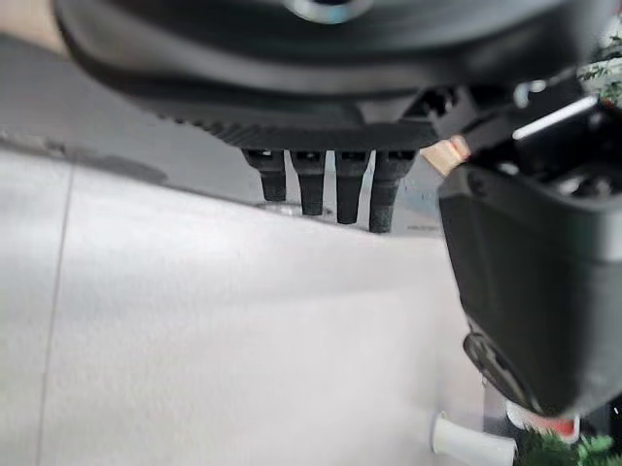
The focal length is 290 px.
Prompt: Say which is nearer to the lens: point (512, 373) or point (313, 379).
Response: Point (512, 373)

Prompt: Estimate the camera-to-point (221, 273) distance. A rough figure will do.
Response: 72 centimetres

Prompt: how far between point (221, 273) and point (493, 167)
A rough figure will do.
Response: 73 centimetres

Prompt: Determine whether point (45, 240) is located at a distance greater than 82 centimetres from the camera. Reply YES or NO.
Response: NO

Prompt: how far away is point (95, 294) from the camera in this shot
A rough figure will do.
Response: 52 centimetres

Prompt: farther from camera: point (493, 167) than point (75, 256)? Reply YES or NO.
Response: NO

